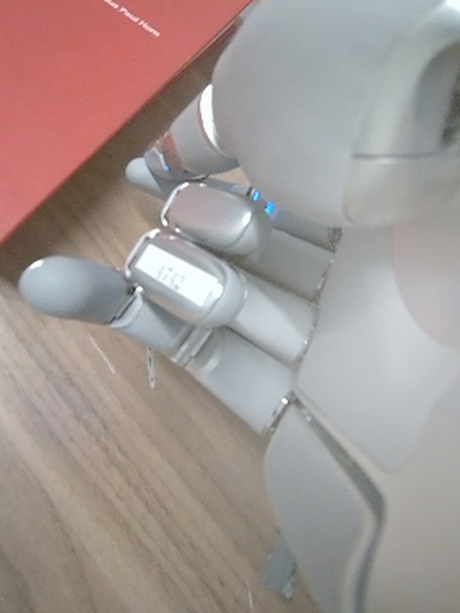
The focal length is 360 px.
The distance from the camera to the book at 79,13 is 0.146m.
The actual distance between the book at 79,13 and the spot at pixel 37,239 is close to 0.108m.
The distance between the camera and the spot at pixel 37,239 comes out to 0.161m.
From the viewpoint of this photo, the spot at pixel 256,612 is 0.171m away.
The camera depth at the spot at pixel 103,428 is 0.160m.
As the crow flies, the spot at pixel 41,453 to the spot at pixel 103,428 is 0.021m.
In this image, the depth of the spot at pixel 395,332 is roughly 0.064m.
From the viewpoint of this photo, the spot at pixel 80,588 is 0.151m away.
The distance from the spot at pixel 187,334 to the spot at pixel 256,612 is 0.131m.
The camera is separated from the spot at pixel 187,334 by 0.104m.
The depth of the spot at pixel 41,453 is 0.151m.
